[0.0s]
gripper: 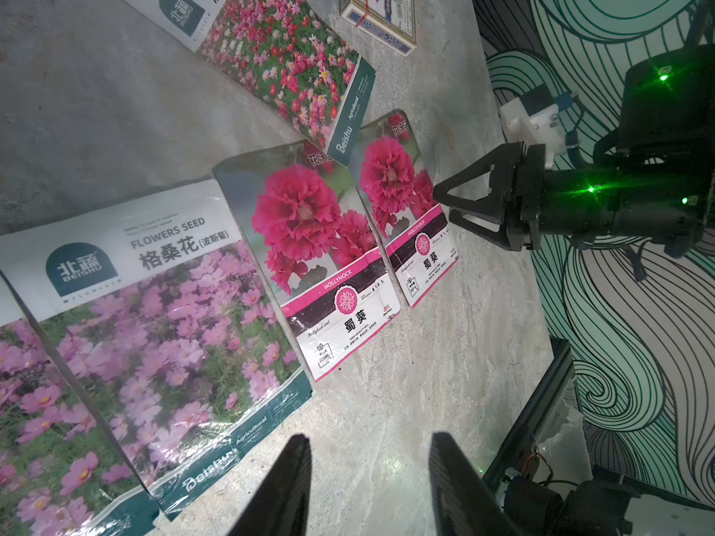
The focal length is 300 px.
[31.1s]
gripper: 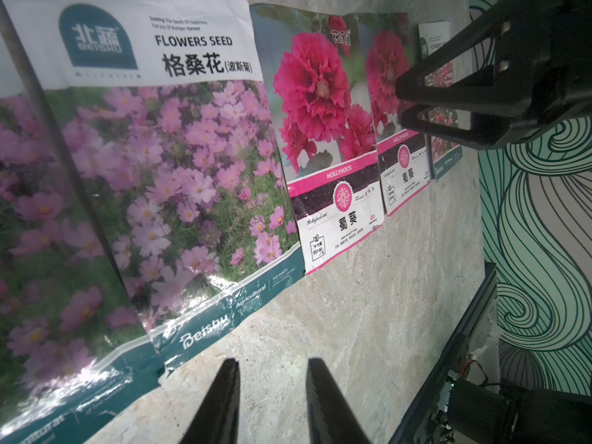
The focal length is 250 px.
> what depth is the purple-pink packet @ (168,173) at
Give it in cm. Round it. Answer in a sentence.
The purple-pink packet @ (168,173) sits about 12 centimetres away.
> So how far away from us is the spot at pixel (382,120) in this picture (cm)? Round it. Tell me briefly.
Estimated at 25 centimetres.
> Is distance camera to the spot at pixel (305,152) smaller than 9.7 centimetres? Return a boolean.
false
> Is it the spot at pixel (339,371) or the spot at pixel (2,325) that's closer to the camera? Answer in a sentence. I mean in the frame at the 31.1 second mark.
Pretty sure it's the spot at pixel (2,325).
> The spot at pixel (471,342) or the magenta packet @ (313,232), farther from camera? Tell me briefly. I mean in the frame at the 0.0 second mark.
Probably the spot at pixel (471,342).
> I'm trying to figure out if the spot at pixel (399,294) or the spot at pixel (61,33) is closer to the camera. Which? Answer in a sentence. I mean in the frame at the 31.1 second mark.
It looks like the spot at pixel (61,33) is nearer.
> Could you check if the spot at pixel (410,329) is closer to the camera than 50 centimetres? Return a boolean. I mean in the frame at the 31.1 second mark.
true
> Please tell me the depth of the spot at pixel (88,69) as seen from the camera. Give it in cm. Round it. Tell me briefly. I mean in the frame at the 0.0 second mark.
Roughly 18 centimetres from the viewpoint.
